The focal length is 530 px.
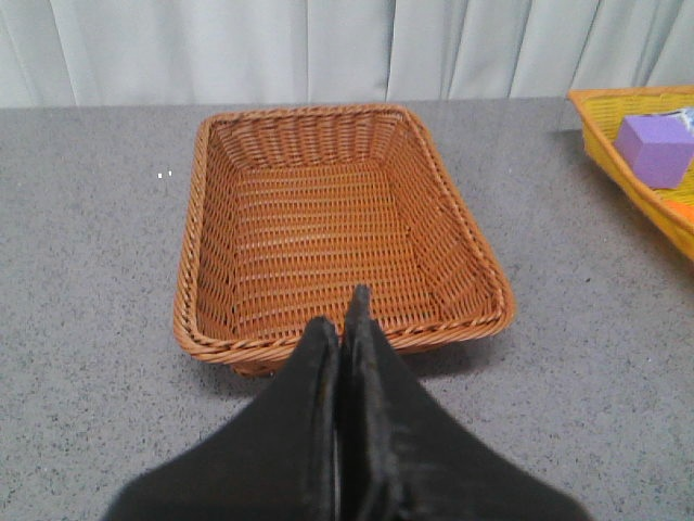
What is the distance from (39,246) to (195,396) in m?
0.24

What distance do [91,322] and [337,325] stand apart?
20.5cm

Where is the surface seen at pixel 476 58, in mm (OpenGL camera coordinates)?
(184, 254, -762)

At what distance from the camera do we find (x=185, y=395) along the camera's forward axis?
39.4cm

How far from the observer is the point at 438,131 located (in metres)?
0.71

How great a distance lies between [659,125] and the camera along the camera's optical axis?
23.18 inches

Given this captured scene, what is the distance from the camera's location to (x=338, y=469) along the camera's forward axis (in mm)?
95

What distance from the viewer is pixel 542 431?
38.1cm

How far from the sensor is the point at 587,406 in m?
0.40

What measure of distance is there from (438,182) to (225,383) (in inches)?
10.26

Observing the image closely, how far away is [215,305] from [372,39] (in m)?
0.47

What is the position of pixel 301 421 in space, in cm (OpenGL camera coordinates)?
(-0.7, -2.6, -7.6)

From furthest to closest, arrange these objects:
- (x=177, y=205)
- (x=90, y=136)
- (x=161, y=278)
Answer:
(x=90, y=136) > (x=177, y=205) > (x=161, y=278)

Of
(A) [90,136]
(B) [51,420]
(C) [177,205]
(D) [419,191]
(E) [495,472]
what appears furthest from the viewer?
(A) [90,136]

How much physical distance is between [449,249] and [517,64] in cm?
43.7

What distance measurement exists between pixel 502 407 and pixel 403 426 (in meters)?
0.35

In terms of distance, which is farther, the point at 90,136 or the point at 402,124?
the point at 90,136

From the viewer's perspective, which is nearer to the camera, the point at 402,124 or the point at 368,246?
the point at 368,246

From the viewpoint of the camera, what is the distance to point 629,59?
0.80 meters

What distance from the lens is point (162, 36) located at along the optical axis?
68.9 cm

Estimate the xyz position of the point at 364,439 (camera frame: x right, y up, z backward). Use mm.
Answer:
(2, -29, -78)

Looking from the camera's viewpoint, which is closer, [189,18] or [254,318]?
[254,318]

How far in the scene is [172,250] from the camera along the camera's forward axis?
514mm
